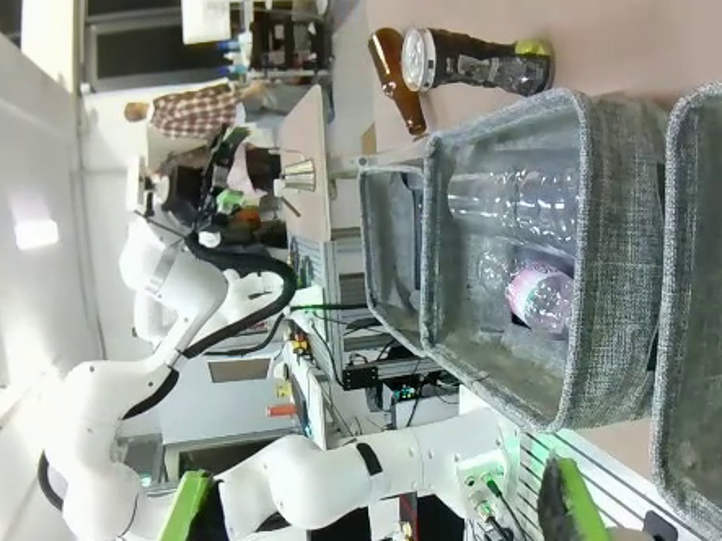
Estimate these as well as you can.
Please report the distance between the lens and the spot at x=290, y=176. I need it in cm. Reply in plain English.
In camera coordinates, the spot at x=290, y=176 has a depth of 238 centimetres.
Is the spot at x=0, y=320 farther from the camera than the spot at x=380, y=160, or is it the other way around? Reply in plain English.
As for the spot at x=0, y=320 and the spot at x=380, y=160, the farther away is the spot at x=0, y=320.
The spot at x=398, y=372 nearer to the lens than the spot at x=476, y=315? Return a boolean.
false
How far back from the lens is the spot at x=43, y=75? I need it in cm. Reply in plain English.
The z-distance from the camera to the spot at x=43, y=75 is 424 centimetres.
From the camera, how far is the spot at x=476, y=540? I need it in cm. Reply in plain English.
The spot at x=476, y=540 is at a depth of 99 centimetres.
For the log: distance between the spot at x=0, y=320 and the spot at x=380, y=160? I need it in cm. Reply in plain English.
The spot at x=0, y=320 and the spot at x=380, y=160 are 313 centimetres apart.
